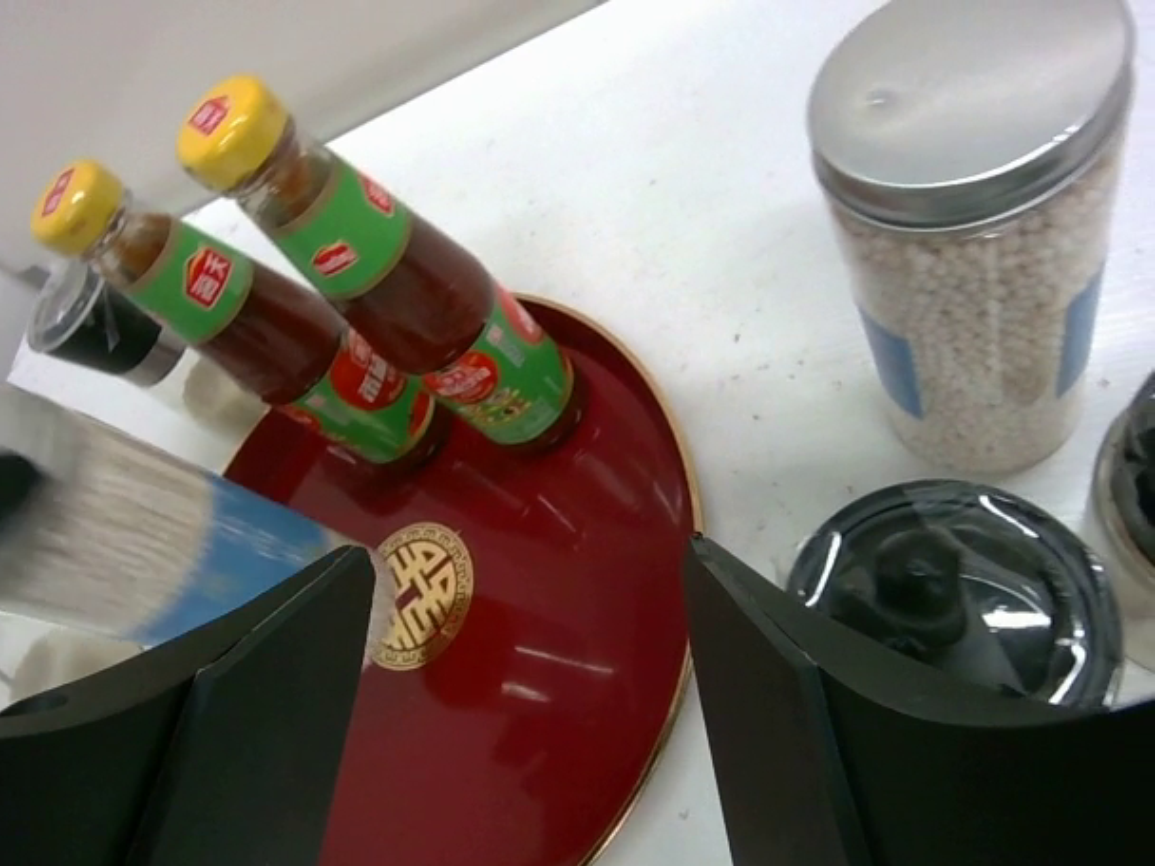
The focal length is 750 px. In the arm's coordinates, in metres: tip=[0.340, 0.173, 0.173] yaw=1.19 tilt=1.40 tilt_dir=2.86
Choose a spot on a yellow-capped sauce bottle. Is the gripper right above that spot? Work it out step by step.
Yellow-capped sauce bottle: at (409, 289)
Going straight down, the gripper lands at: (753, 691)
Gap right in the image ≈ -0.064 m
Gap up in the image ≈ 0.119 m
Image right, in the arm's axes = (cos(yaw), sin(yaw)) = (cos(1.19), sin(1.19)) = (0.372, 0.928)
Image up, in the arm's axes = (-sin(yaw), cos(yaw)) = (-0.928, 0.372)
Move = gap right × image right + gap up × image up = -0.064 × (0.372, 0.928) + 0.119 × (-0.928, 0.372) = (-0.134, -0.015) m
Target = tip + move = (0.340, 0.173) + (-0.134, -0.015) = (0.206, 0.158) m
Length of the move = √((-0.134)² + (-0.015)²) = 0.135 m
Lined up (within 0.02 m)? 0.135 ≥ 0.02, so no
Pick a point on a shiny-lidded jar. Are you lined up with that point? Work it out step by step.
Shiny-lidded jar: at (967, 122)
Going straight down, the gripper lands at: (753, 691)
Gap right in the image ≈ 0.097 m
Gap up in the image ≈ 0.071 m
Image right, in the arm's axes = (cos(yaw), sin(yaw)) = (cos(1.19), sin(1.19)) = (0.372, 0.928)
Image up, in the arm's axes = (-sin(yaw), cos(yaw)) = (-0.928, 0.372)
Move = gap right × image right + gap up × image up = 0.097 × (0.372, 0.928) + 0.071 × (-0.928, 0.372) = (-0.030, 0.116) m
Target = tip + move = (0.340, 0.173) + (-0.030, 0.116) = (0.310, 0.289) m
Length of the move = √((-0.030)² + 0.116²) = 0.120 m
Lined up (within 0.02 m)? 0.120 ≥ 0.02, so no
